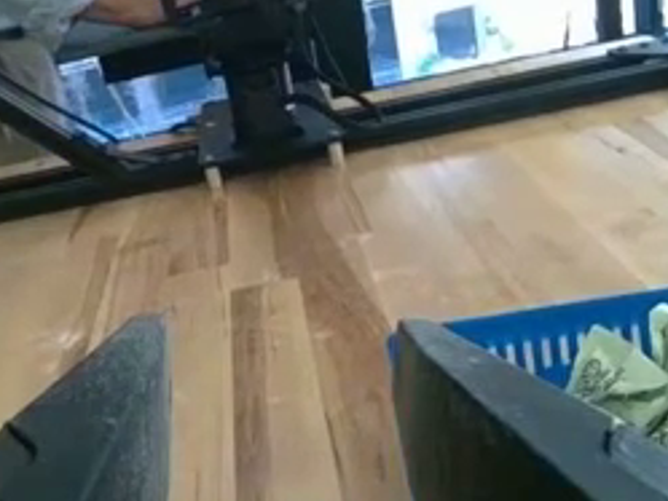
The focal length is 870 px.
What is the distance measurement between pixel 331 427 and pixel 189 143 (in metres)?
0.461

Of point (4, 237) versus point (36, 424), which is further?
point (4, 237)

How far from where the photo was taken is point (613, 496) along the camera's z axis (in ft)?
0.223

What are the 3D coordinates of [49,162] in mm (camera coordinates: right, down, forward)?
(-283, -88, 837)

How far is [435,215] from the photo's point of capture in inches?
24.84

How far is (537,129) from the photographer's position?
29.89 inches

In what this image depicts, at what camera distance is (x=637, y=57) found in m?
0.853

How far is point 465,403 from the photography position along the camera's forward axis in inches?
3.42

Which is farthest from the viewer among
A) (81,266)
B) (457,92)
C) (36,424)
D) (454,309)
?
(457,92)

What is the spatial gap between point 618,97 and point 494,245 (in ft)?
1.031

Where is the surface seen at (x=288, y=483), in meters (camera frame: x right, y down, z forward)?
(-0.021, 0.101, 0.386)

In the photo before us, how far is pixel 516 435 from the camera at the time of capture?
0.078m

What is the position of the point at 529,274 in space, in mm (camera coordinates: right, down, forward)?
(112, 13, 531)

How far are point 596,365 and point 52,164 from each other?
62.9 cm

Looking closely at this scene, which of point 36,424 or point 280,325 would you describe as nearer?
point 36,424

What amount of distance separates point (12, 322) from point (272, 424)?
0.239m

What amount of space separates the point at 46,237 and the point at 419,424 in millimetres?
665

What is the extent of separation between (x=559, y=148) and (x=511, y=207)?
0.116m

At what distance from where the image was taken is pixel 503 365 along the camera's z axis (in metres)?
0.095

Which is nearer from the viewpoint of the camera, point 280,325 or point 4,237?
point 280,325

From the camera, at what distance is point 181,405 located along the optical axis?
0.452 metres

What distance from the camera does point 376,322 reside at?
0.503m

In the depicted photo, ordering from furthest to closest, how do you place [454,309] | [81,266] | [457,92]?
1. [457,92]
2. [81,266]
3. [454,309]
